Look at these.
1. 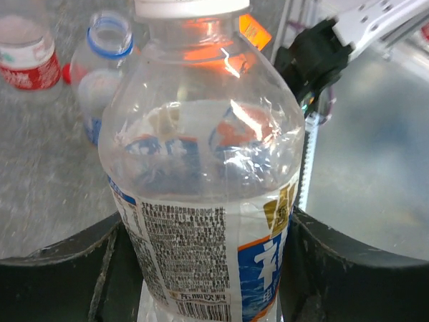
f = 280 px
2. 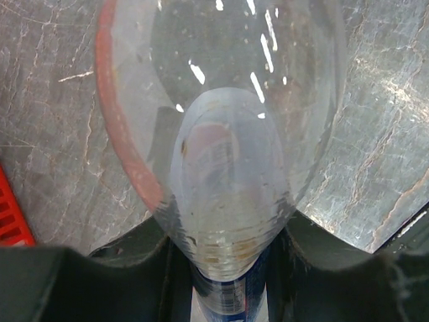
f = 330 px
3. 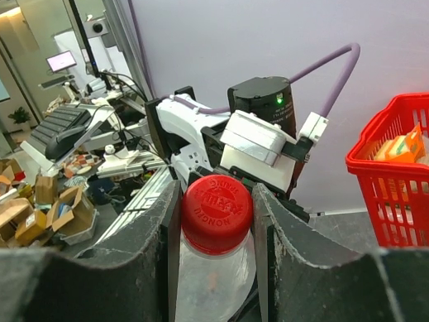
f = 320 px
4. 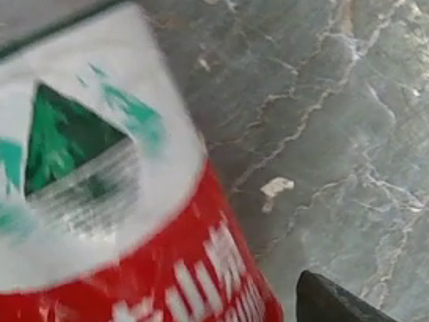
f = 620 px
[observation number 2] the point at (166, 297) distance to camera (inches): 3.0
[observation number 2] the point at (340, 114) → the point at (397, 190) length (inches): 3.2
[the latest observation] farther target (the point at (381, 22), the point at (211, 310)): point at (381, 22)
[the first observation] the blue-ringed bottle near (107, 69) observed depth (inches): 8.6
